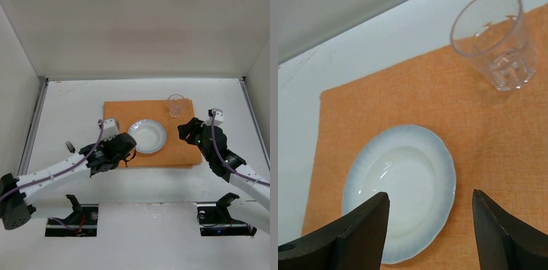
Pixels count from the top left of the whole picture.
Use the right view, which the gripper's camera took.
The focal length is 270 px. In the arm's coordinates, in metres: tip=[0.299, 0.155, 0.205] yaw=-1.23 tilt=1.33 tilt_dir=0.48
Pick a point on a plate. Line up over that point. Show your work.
Plate: at (398, 191)
Going straight down, the gripper lands at: (511, 234)
Offset right in the picture ≈ -0.148 m
Offset up in the picture ≈ 0.071 m
Picture right, in the arm's axes = (cos(yaw), sin(yaw)) = (cos(-1.23), sin(-1.23)) = (0.334, -0.942)
Picture up, in the arm's axes = (-sin(yaw), cos(yaw)) = (0.942, 0.334)
Move = offset right × picture right + offset up × picture up = -0.148 × (0.334, -0.942) + 0.071 × (0.942, 0.334) = (0.017, 0.163) m
Target = tip + move = (0.299, 0.155) + (0.017, 0.163) = (0.316, 0.318) m
Length of the move = √(0.017² + 0.163²) = 0.164 m
Lined up before the move (within 0.02 m)? 0.164 ≥ 0.02, so no
